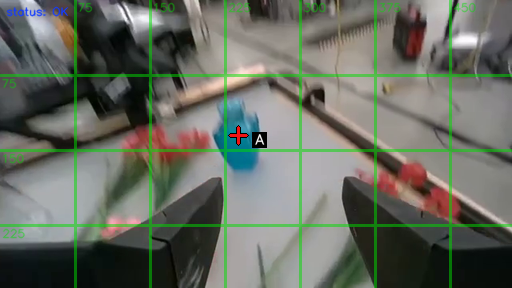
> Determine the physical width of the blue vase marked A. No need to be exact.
roughly 0.08 m
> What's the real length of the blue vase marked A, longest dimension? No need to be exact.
roughly 0.14 m
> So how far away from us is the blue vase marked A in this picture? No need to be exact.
roughly 0.44 m
